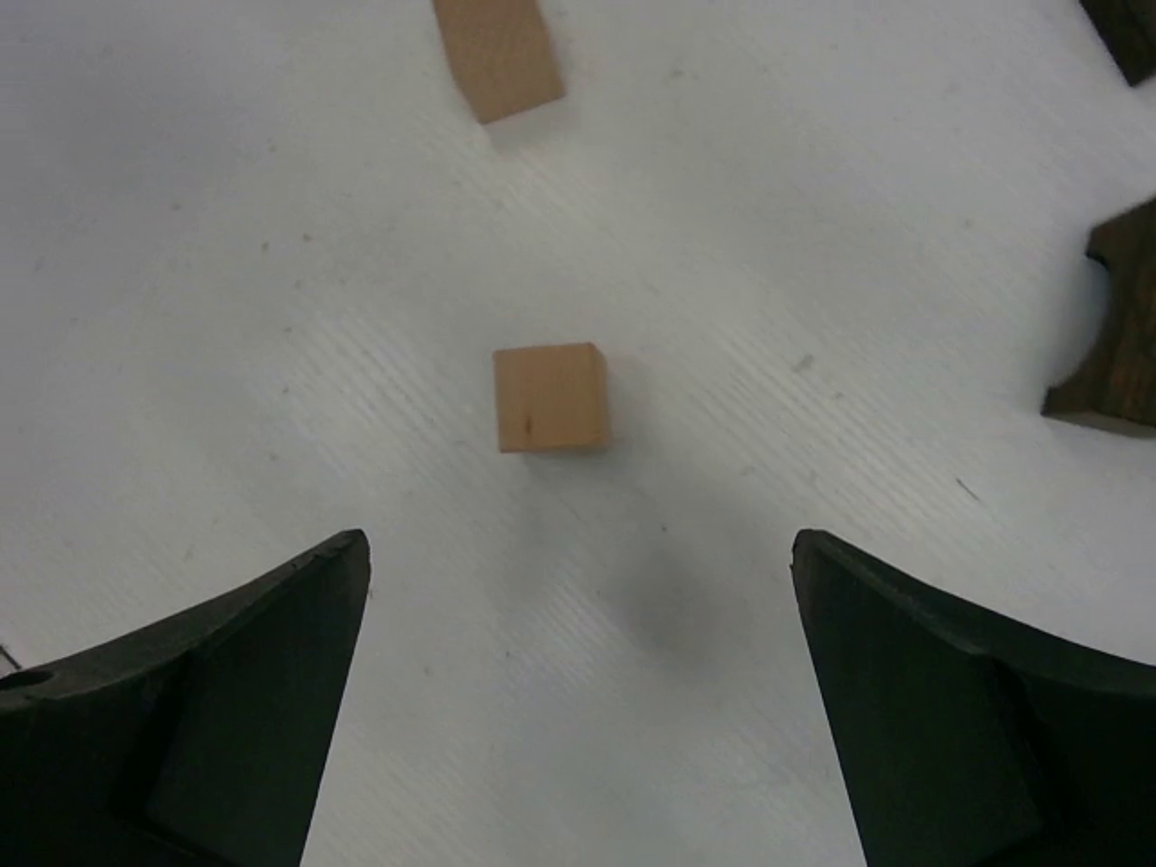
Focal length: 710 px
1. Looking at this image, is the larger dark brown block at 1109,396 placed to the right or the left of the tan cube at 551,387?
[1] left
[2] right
2
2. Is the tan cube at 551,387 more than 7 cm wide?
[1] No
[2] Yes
1
